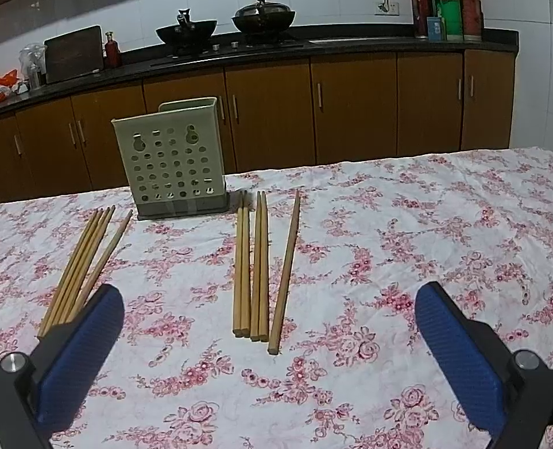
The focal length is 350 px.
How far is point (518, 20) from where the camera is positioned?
130.8 centimetres

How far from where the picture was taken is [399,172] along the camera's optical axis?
1.755 ft

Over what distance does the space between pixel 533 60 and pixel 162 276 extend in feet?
6.310

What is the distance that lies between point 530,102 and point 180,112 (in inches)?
72.53

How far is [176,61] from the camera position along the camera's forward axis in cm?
146.4

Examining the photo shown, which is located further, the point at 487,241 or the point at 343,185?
the point at 343,185

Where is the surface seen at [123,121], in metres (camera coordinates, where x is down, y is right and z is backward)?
(-0.123, -0.186, -0.387)

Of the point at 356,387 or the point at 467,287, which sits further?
the point at 467,287

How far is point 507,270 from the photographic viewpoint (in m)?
0.300

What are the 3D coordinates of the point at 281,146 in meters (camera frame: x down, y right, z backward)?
(-0.359, 0.022, -1.602)

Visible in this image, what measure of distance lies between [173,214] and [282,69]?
3.864 ft

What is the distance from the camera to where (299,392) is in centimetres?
22.9

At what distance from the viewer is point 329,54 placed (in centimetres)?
140.4

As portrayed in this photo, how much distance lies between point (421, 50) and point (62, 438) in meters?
1.768

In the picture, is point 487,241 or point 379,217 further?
point 379,217

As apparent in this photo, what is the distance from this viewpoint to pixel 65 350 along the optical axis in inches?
2.97

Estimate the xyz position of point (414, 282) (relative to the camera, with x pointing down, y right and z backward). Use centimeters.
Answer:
(5.7, 12.9, -31.1)

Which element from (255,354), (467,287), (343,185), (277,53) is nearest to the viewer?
(255,354)

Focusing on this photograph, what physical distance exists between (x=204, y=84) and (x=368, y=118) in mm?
768

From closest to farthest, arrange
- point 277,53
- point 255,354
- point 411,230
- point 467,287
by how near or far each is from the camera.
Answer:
point 255,354 → point 467,287 → point 411,230 → point 277,53

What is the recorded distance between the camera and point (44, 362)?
69mm

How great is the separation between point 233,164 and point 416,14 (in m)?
1.419

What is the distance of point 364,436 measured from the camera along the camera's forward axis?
193 mm
